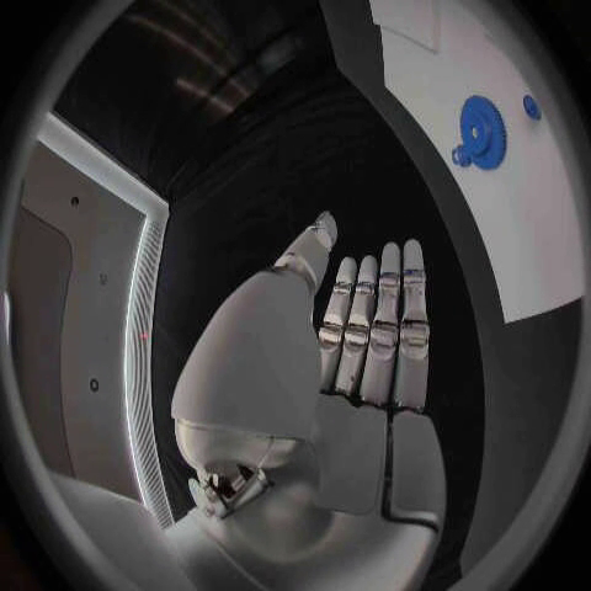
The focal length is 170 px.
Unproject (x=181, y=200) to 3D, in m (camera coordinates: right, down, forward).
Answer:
(-0.997, -0.662, 1.135)

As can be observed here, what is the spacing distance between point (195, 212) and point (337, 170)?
981 mm

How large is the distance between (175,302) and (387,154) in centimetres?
138.7

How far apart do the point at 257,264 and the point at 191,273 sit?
20.42 inches

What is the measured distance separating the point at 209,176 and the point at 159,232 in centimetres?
64.2

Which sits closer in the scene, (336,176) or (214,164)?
(336,176)

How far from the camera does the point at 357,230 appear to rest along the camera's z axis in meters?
0.580

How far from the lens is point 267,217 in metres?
0.743

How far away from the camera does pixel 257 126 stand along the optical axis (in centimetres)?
90.2

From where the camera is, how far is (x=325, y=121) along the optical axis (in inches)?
28.04

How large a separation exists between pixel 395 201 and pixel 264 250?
1.890 feet

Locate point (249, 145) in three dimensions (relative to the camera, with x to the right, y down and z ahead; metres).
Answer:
(-0.314, -0.789, 0.894)

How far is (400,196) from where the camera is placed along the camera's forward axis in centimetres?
52.7

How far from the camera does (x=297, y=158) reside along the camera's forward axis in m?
0.737

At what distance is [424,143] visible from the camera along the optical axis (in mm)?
176

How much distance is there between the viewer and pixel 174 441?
32.28 inches

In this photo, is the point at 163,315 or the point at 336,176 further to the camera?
the point at 163,315

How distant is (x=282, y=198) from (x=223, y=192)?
45.7 cm

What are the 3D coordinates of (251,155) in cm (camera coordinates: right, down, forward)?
(-28.1, -69.6, 86.7)

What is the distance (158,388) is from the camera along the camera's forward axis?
37.32 inches
